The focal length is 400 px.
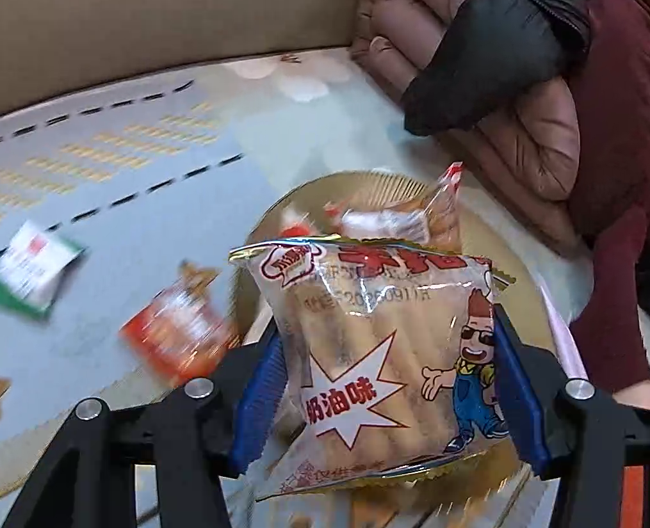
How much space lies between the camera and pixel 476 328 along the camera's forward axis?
0.358ft

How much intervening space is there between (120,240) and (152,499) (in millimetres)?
209

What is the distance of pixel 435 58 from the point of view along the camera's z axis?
0.431m

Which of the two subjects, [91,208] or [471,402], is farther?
[91,208]

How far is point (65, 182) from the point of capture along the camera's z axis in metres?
0.310

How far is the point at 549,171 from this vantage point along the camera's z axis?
1.431 ft

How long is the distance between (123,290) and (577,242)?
0.597 m

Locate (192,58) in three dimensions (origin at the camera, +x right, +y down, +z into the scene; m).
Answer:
(-0.181, -0.255, 0.442)

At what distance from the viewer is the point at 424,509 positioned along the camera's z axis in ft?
0.924

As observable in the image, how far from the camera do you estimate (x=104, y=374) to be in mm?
257

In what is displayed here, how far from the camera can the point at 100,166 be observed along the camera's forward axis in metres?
0.334

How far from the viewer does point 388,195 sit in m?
0.335

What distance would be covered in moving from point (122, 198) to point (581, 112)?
21.74 inches

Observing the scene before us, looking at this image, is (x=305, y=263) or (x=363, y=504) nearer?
(x=305, y=263)

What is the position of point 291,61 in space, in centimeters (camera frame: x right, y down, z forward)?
(-5.9, -30.0, 54.0)

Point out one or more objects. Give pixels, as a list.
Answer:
- clear biscuit-stick packet (381, 356)
